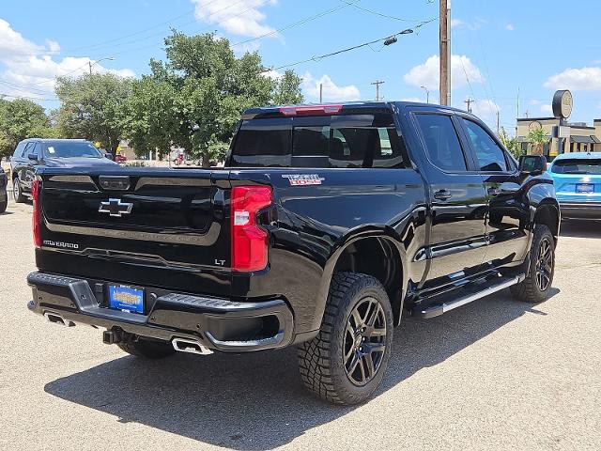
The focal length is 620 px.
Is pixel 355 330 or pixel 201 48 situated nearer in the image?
pixel 355 330

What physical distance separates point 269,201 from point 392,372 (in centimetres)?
207

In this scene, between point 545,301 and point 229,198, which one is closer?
point 229,198

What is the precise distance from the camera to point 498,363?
4926 mm

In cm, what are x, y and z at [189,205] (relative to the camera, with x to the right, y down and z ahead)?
(-60, -11, 336)

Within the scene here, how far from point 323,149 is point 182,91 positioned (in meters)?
32.8

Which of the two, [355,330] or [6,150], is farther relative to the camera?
[6,150]

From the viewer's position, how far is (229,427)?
12.2ft

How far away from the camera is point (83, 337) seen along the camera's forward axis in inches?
218

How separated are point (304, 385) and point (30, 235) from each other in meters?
9.88

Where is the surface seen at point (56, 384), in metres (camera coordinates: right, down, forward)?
(-1.74, 1.13, 4.41)

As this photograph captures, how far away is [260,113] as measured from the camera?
5.55 m

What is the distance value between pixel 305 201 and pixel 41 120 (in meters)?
77.7

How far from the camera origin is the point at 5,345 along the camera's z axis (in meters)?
5.29

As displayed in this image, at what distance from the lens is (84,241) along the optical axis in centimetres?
387

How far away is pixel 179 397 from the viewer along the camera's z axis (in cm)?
418

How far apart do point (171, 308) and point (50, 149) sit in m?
14.5

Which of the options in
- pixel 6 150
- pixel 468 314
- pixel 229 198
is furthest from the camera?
pixel 6 150

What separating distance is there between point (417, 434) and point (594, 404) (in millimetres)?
1349

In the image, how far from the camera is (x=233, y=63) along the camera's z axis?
38.4 m

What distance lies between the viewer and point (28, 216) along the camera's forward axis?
15.5 meters

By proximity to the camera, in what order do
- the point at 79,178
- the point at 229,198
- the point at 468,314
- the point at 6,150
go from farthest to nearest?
1. the point at 6,150
2. the point at 468,314
3. the point at 79,178
4. the point at 229,198

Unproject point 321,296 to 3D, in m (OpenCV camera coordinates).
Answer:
(0.12, 0.42, 3.64)
